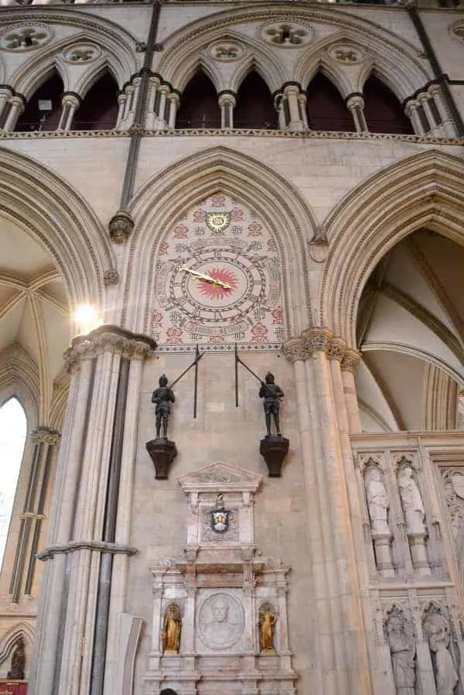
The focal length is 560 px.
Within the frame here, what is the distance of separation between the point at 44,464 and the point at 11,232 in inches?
244

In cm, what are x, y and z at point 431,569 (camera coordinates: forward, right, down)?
(728, 260, 290)

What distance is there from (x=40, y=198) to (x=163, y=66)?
5.12m

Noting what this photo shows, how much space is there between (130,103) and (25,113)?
2752 mm

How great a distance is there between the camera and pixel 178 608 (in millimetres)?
7160

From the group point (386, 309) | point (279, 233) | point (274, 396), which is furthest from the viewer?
point (386, 309)

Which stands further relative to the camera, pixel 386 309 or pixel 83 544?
pixel 386 309

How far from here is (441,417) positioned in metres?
16.4

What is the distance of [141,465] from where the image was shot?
8.17 m

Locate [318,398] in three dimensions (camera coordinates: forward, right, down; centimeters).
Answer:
(834, 129, 76)

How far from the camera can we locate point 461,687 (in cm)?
653

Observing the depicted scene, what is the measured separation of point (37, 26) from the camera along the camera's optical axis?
14438 millimetres

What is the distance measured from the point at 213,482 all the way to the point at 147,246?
4544 mm

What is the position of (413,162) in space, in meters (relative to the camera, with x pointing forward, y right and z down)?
(10.98, 3.57, -3.65)

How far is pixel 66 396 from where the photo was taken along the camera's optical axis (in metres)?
16.1

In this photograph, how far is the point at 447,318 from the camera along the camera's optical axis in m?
13.3

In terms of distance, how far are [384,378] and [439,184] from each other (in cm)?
742

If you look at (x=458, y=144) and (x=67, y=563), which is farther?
(x=458, y=144)

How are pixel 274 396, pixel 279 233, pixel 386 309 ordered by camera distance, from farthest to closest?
pixel 386 309, pixel 279 233, pixel 274 396

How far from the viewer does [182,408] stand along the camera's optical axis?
8.67 m

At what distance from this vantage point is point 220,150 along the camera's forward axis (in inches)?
440

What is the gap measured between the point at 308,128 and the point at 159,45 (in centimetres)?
444

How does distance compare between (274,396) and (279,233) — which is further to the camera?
(279,233)
